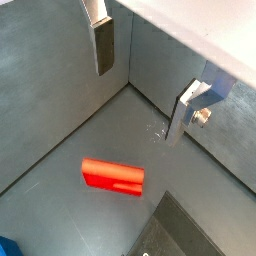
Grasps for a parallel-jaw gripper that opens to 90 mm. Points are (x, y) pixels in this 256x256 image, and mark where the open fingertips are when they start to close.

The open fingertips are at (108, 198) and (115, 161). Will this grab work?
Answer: Yes

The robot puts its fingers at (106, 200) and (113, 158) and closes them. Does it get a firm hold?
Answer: Yes

